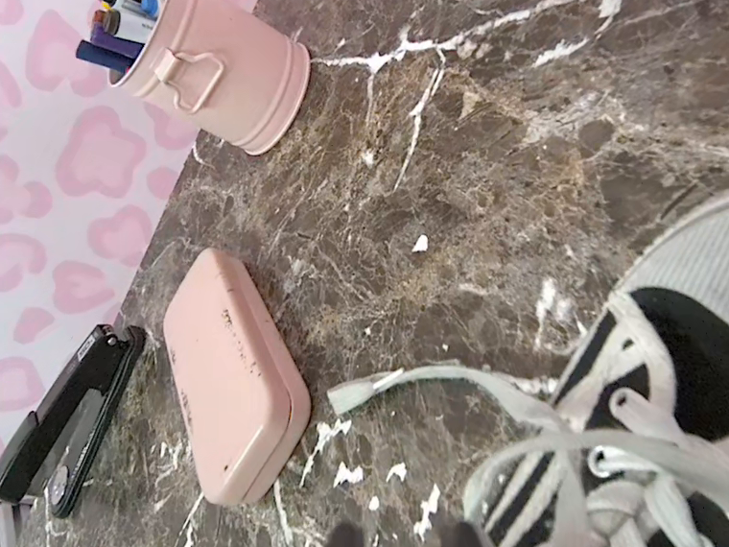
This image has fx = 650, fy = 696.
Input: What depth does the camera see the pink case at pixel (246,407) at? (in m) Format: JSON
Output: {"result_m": 0.342}
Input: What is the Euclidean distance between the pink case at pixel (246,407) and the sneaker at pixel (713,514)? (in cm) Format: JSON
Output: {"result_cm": 24.9}
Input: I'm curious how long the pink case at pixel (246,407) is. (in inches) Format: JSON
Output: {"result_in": 6.2}
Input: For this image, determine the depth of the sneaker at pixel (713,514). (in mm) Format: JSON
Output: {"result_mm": 151}
